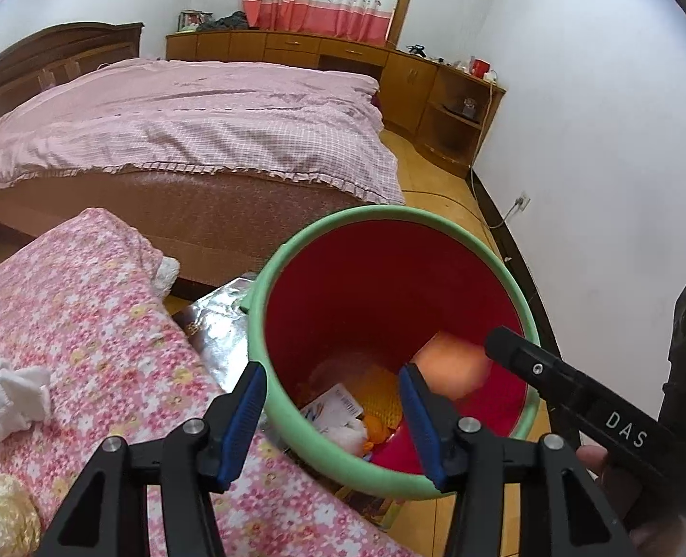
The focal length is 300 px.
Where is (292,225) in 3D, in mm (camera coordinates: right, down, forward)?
(-103, -110, 596)

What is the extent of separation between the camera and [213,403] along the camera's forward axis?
0.275 feet

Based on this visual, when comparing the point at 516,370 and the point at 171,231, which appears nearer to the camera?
the point at 516,370

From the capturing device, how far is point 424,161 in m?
2.137

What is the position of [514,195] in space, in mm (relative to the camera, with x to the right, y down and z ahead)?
(944, -468, 1400)

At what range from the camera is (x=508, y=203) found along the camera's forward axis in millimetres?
1454

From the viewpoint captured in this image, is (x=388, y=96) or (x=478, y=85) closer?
(x=478, y=85)

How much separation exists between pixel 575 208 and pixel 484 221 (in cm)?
75.9

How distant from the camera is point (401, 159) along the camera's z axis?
2035 millimetres

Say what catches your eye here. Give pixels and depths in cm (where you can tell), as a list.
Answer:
- cream paper wad [1,516]
- pink flowered cloth [112,339]: 15.5 cm
- white crumpled tissue [10,400]

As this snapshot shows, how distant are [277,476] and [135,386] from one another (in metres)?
0.100

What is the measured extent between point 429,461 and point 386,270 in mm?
247

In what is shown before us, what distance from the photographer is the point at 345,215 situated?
262 mm

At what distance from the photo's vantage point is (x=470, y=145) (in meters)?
1.966

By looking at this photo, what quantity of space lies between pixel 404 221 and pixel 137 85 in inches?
63.57

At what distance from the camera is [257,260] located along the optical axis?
0.651 meters

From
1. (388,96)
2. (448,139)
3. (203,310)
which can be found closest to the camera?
(203,310)

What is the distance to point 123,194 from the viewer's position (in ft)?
1.785
